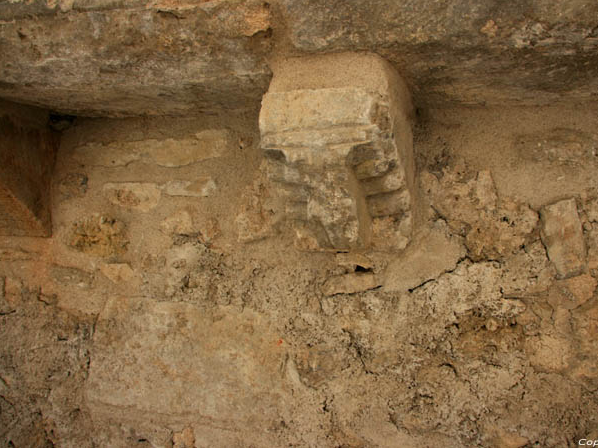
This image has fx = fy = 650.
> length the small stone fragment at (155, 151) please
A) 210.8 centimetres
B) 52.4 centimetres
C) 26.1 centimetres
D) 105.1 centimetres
C) 26.1 centimetres
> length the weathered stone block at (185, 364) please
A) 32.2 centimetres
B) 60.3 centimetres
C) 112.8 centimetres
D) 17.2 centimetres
A) 32.2 centimetres
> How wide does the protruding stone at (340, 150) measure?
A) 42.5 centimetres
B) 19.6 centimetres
B) 19.6 centimetres
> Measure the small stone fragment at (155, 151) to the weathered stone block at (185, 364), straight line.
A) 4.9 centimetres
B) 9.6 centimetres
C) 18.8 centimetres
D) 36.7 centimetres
D) 36.7 centimetres
